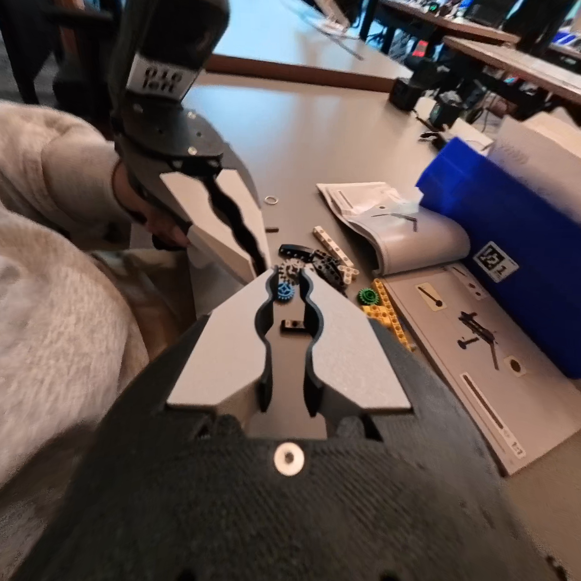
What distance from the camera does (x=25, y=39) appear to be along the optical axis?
0.65 metres

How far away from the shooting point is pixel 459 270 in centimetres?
29.8

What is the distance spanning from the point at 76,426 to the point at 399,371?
137 millimetres

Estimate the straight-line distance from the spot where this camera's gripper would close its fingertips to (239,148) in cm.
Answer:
32.7

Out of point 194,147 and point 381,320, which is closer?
point 194,147

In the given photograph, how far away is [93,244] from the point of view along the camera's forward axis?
36.61 inches

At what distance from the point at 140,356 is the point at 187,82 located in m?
0.20

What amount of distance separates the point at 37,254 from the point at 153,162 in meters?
0.09

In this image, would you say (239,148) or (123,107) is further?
(239,148)

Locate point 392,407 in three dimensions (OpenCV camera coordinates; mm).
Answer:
(26, 30, 63)

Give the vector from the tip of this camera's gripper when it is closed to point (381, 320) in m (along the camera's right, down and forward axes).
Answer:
(0.088, 0.043, 0.082)

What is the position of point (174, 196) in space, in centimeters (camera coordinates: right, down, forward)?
(-7.7, -6.2, 16.1)

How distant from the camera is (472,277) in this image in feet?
0.97

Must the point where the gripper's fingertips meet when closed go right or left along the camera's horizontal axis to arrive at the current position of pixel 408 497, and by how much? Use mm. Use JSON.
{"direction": "right", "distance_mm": 22}

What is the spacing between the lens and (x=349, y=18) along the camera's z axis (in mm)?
3471

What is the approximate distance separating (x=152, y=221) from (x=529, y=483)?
13.49 inches

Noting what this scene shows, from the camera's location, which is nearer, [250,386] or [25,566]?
[25,566]

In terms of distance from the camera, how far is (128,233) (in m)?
0.88

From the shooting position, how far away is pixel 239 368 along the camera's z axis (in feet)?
0.24

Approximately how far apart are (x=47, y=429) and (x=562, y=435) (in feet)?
1.12

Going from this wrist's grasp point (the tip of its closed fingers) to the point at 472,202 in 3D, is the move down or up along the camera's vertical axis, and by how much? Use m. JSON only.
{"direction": "up", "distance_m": 0.088}

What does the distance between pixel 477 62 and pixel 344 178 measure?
7.371 ft

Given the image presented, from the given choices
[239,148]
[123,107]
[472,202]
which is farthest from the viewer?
[239,148]

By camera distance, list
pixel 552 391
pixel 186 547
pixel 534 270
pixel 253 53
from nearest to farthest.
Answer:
pixel 186 547 → pixel 552 391 → pixel 534 270 → pixel 253 53

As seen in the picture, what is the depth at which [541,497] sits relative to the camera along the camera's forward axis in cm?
17.5

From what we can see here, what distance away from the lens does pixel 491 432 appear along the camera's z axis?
0.631ft

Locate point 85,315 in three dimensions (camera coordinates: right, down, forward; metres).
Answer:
(-0.113, 0.014, 0.134)
